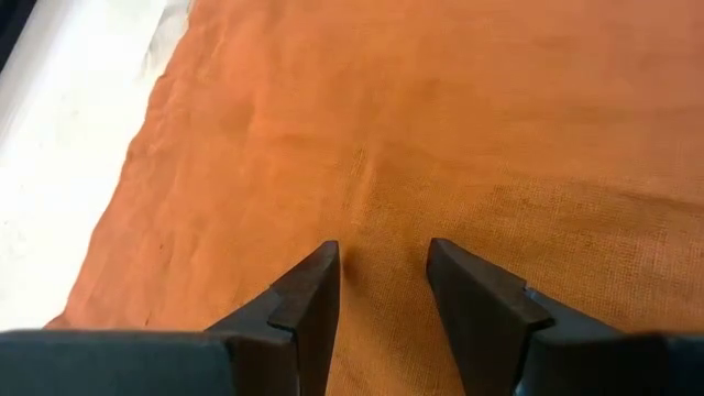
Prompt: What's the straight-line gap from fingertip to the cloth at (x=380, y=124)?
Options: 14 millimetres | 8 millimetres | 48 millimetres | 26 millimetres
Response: 48 millimetres

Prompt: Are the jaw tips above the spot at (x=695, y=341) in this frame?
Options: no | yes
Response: yes

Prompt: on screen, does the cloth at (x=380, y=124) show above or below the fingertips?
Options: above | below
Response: above

